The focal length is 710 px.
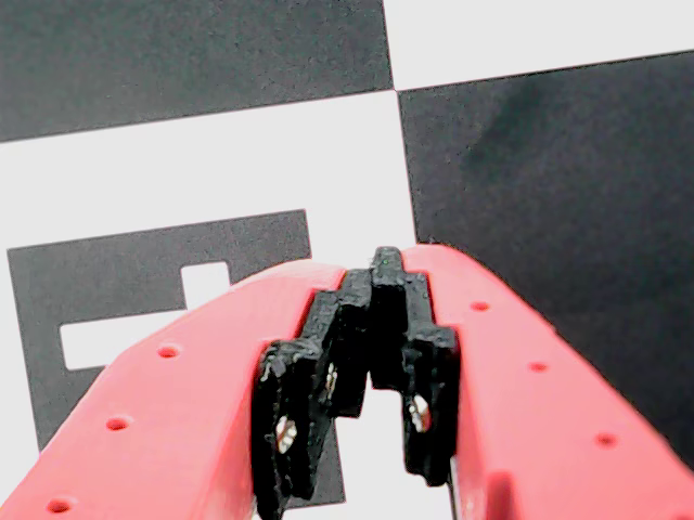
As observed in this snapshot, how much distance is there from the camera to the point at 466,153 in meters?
0.080

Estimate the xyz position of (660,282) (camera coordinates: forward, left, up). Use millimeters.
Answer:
(80, -33, -3)

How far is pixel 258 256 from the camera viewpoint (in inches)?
3.21

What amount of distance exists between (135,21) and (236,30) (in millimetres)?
12

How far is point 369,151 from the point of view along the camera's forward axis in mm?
81

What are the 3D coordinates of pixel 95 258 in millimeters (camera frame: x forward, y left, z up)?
(82, 32, 0)

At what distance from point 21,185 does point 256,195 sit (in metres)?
0.029

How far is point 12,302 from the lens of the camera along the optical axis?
83mm

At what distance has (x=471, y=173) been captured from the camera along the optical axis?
3.16 inches

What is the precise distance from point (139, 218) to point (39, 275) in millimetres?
14

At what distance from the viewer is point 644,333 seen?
0.080 metres

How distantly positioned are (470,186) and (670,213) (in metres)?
0.023

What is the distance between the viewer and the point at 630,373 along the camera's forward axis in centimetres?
8.1

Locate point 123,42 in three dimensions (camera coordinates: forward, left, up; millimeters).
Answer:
(81, 29, 25)

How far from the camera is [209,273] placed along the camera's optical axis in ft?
0.269

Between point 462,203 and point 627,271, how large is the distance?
2.0cm

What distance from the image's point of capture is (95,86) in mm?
81
